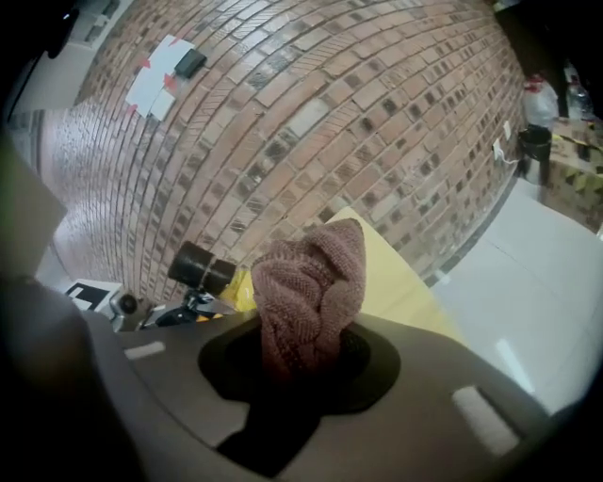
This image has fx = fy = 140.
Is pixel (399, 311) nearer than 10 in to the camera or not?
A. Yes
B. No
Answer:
A
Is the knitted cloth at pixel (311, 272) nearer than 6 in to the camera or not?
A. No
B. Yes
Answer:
B
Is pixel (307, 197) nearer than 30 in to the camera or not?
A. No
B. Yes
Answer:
B
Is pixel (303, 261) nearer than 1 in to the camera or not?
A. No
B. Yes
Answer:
A
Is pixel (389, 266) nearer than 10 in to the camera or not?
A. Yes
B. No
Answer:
A
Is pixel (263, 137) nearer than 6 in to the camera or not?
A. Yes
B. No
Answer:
B
